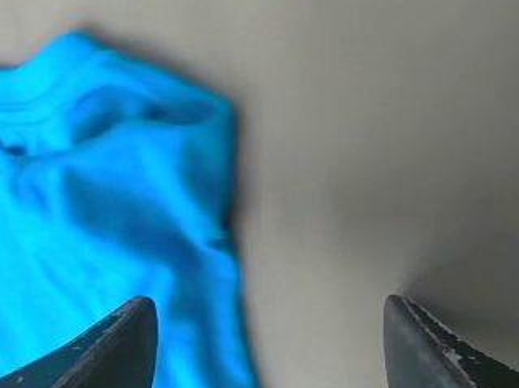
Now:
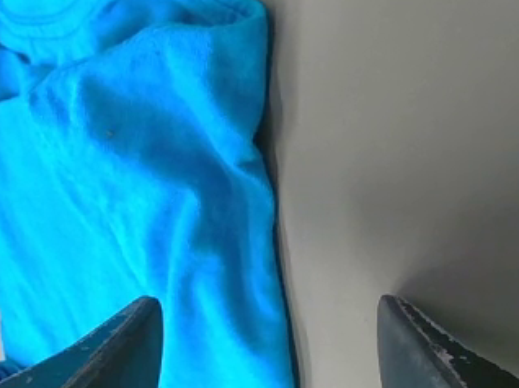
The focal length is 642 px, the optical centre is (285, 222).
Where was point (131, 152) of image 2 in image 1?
[108, 235]
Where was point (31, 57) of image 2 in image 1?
[2, 140]
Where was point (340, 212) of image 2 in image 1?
[304, 284]
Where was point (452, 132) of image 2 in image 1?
[400, 214]
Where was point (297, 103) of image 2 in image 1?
[261, 187]
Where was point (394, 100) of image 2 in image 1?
[348, 186]
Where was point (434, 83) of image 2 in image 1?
[382, 173]
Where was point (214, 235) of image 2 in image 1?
[186, 306]
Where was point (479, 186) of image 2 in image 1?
[425, 260]
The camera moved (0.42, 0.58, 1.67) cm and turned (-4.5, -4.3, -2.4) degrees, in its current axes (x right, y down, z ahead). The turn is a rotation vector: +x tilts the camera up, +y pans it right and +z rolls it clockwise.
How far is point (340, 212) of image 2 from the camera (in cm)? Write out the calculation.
Match in image 1: (304, 284)
Lens distortion: small
Without the rotation = (304, 284) rotated by (4.5, 4.3, 2.4) degrees = (351, 235)
Disparity in y = 235 - 212 = 23 px
Pixels from centre = 235 - 222 = 13 px
Depth = (focal length * move down - pixels from centre * move ahead) / disparity = (642 * 0.58 - 13 * 1.67) / 23 = (372.36 - 21.71) / 23 = 350.65 / 23 = 15.2 cm
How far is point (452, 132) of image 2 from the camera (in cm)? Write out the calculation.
Match in image 1: (400, 214)
Lens distortion: small
Without the rotation = (400, 214) rotated by (4.5, 4.3, 2.4) degrees = (452, 169)
Disparity in y = 169 - 132 = 37 px
Pixels from centre = 169 - 222 = -53 px
Depth = (focal length * move down - pixels from centre * move ahead) / disparity = (642 * 0.58 - (-53) * 1.67) / 37 = (372.36 - (-88.51)) / 37 = 460.87 / 37 = 12.5 cm
